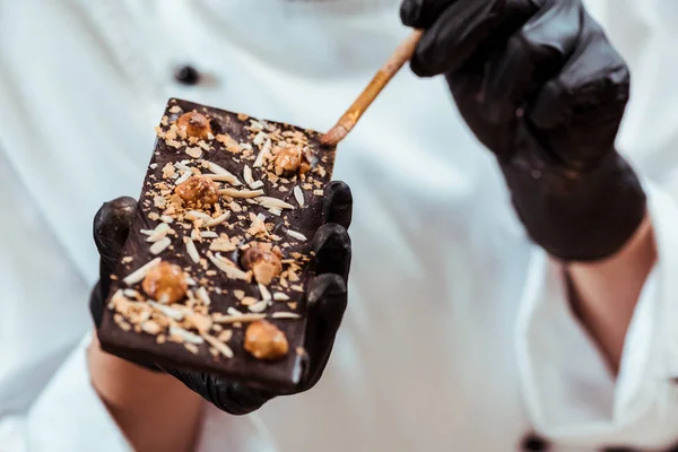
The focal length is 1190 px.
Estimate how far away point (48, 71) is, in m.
0.834
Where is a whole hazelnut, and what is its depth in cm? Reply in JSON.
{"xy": [165, 283], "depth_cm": 59.2}
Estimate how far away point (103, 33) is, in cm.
84.7
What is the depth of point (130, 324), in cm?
57.8
